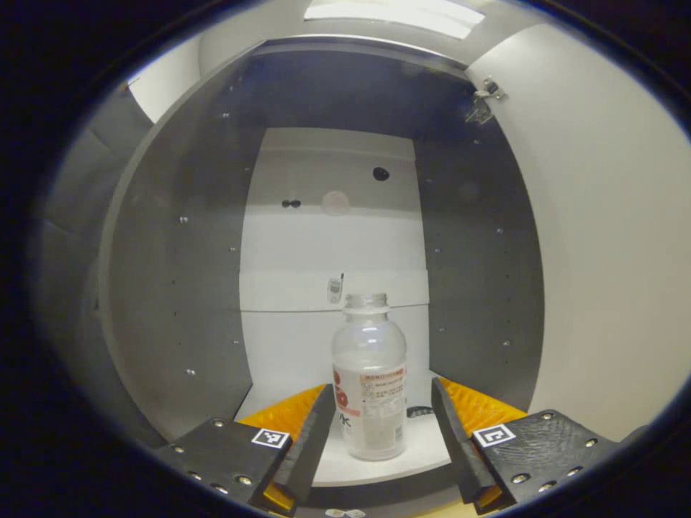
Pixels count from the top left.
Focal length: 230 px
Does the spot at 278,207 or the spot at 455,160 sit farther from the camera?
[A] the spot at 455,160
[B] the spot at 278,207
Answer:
[B] the spot at 278,207
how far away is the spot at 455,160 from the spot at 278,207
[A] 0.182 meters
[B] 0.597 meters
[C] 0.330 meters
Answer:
[C] 0.330 meters
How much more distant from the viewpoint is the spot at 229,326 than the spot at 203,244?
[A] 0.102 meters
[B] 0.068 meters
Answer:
[B] 0.068 meters
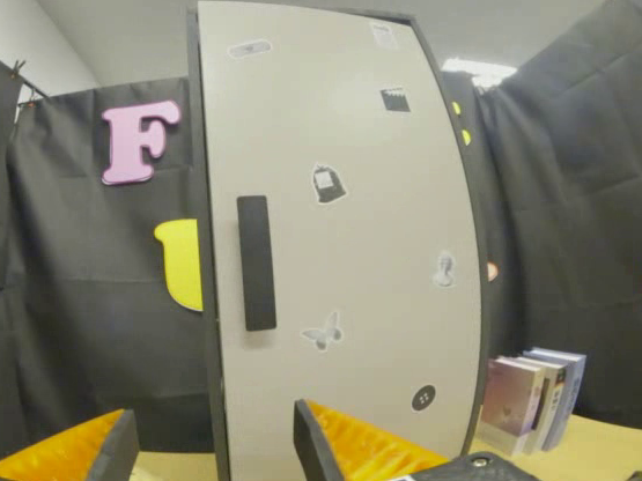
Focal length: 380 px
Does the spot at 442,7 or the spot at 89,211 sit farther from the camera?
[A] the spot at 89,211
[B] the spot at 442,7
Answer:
[B] the spot at 442,7
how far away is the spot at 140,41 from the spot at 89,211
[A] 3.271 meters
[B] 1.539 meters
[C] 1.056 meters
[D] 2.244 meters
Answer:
[D] 2.244 meters
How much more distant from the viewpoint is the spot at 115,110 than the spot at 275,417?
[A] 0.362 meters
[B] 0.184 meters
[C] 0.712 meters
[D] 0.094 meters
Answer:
[C] 0.712 meters
